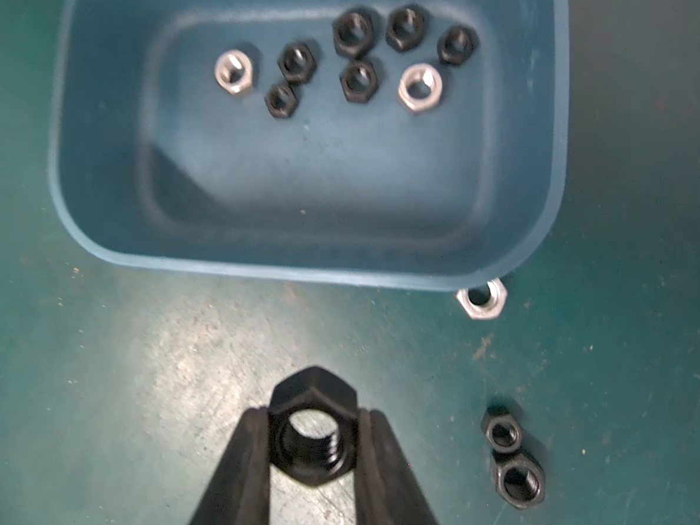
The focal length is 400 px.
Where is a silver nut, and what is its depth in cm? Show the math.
Position in the image: (482, 311)
Edges: (463, 308), (507, 294)
Apparent span = √((507 − 463)² + (308 − 294)²) = 46 px
Real span ≈ 2.4 cm
Distance from the camera = focal length × real span / apparent span = 400 × 2.4 / 46 = 20.9 cm
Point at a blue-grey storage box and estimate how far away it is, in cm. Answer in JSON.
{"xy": [372, 194], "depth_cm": 24.1}
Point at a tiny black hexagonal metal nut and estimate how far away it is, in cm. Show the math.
Position in the image: (407, 17)
Edges: (405, 6), (405, 50)
Apparent span = 50 − 6 = 44 px
Real span ≈ 2.6 cm
Distance from the camera = focal length × real span / apparent span = 400 × 2.6 / 44 = 23.6 cm
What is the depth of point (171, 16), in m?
0.261
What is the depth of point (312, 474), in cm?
9.0
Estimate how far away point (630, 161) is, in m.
0.219
